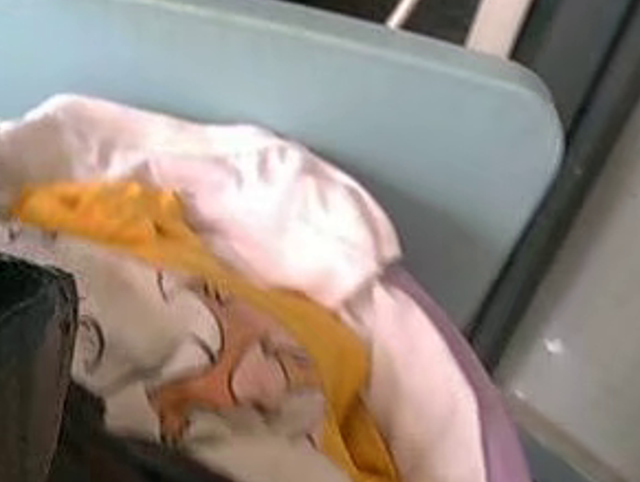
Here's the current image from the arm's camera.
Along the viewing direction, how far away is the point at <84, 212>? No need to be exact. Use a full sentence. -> Looking through the camera, the point at <84, 212> is about 0.35 metres away.
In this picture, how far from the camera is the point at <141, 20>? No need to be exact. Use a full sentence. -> Relative to the camera, the point at <141, 20> sits at a depth of 0.37 metres.
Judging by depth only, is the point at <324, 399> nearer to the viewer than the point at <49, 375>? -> no
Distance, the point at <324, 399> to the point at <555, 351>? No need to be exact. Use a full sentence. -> Between the point at <324, 399> and the point at <555, 351>, the distance is 0.62 metres.
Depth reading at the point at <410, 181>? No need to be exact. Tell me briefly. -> The point at <410, 181> sits 0.41 metres from the camera.
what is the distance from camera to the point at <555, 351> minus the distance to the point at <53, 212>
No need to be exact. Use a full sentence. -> Subtracting the depth of the point at <53, 212> from that of the point at <555, 351> gives 0.55 metres.
